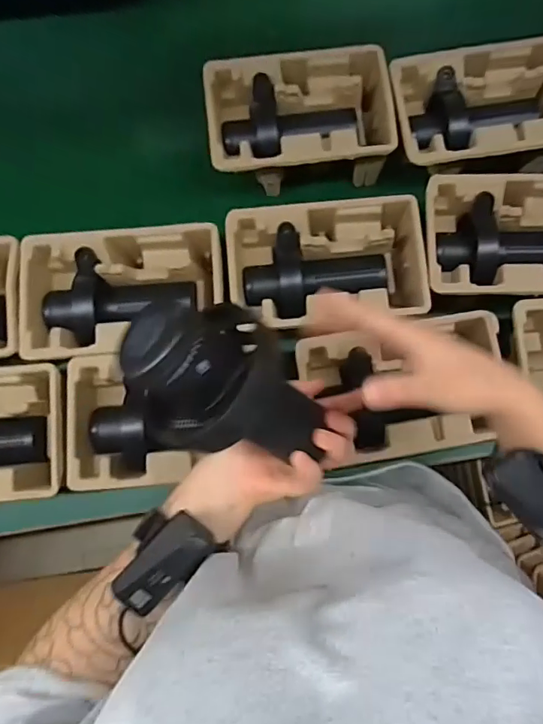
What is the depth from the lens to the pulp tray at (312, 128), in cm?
64.6
